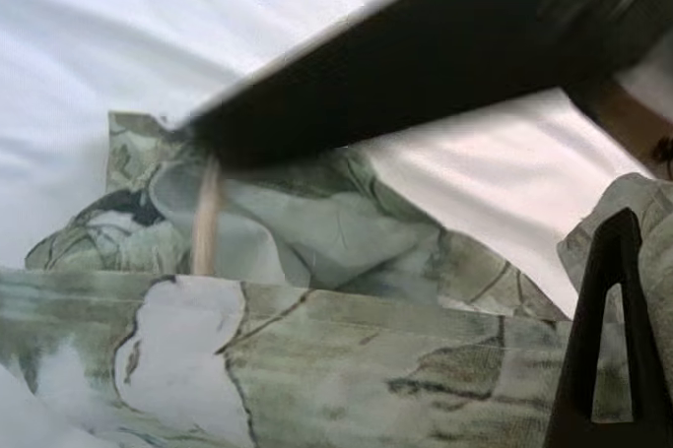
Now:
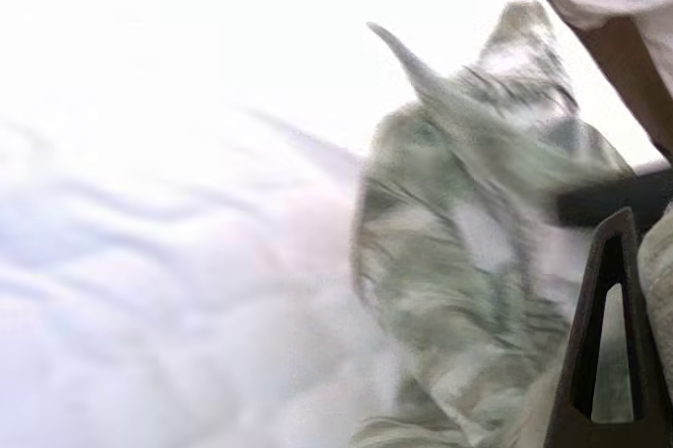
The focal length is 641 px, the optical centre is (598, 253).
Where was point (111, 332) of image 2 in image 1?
out of view
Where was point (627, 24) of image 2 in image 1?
out of view
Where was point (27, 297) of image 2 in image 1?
out of view
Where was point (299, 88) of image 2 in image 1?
out of view
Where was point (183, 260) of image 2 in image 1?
out of view
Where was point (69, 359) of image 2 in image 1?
out of view
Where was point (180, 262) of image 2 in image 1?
out of view
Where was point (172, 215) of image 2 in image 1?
out of view
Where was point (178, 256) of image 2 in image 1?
out of view
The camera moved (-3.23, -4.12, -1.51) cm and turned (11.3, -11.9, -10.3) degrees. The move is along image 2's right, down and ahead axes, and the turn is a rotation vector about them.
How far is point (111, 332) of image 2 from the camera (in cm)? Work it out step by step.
In image 1: out of view, so can't triangulate
Depth by eye ≈ 35.3 cm
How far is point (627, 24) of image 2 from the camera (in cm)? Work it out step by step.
In image 1: out of view, so can't triangulate
Depth by eye ≈ 121.2 cm
